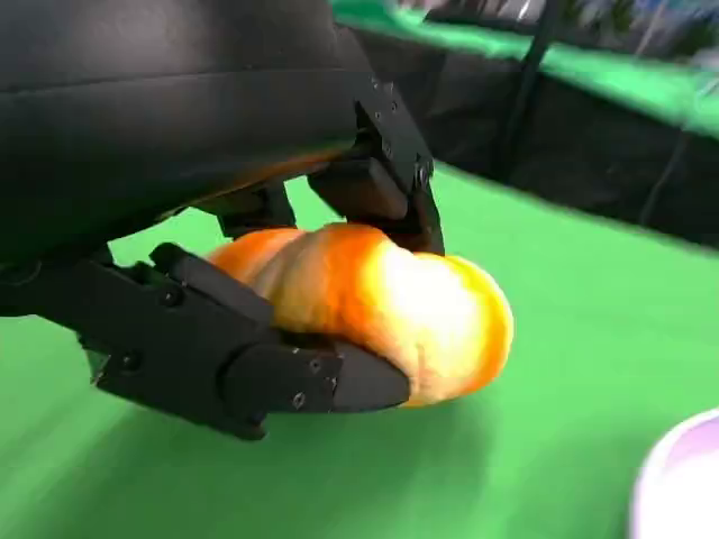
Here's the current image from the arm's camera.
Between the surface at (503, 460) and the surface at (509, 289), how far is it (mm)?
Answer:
137 mm
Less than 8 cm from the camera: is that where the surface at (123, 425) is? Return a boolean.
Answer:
False
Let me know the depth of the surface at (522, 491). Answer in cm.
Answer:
16.6 cm
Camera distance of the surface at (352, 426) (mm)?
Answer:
181 mm
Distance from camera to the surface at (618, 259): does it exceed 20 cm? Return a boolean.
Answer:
True
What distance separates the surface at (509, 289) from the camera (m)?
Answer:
0.291 m
